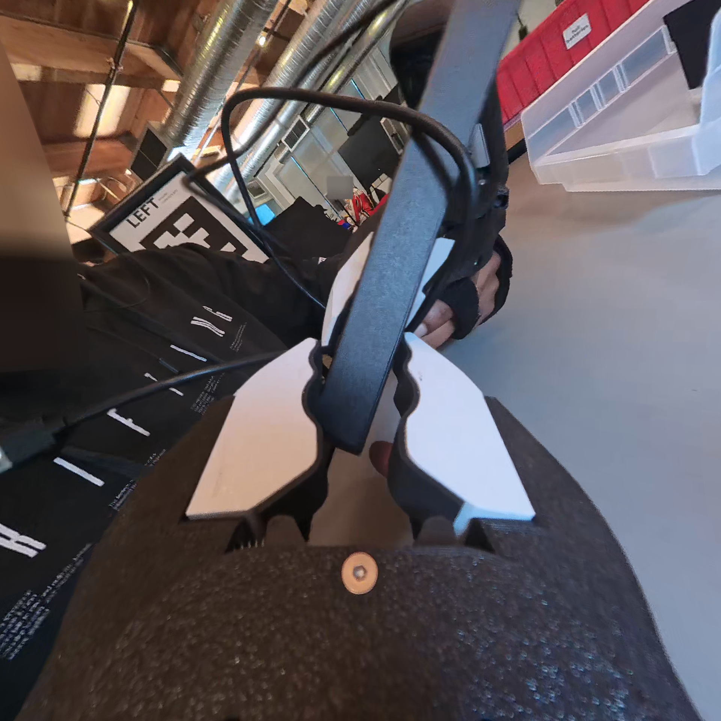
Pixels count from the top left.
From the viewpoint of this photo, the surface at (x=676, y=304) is 16.9 centimetres away.
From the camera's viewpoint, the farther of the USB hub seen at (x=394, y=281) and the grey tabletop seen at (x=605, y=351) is the grey tabletop.
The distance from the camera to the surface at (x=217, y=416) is 8.6 centimetres.
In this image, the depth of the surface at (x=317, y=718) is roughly 3.7 centimetres.
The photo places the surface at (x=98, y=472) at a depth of 20.7 centimetres.
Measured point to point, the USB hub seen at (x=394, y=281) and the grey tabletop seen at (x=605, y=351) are 14.8 centimetres apart.
